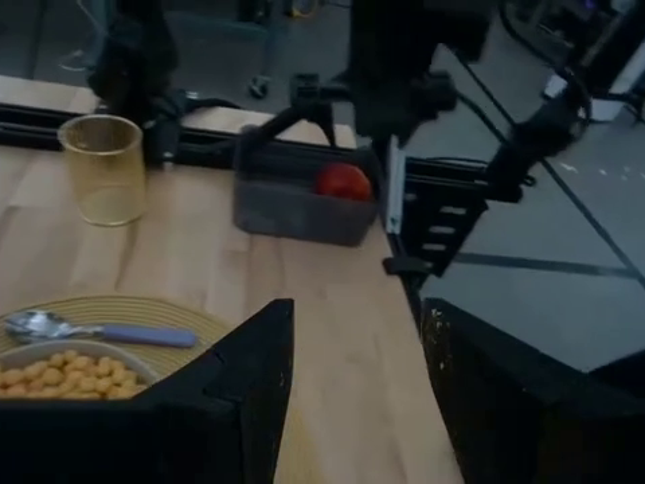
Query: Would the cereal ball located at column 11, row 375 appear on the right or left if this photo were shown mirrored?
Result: Right.
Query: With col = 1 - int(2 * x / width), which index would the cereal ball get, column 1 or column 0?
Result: Column 1.
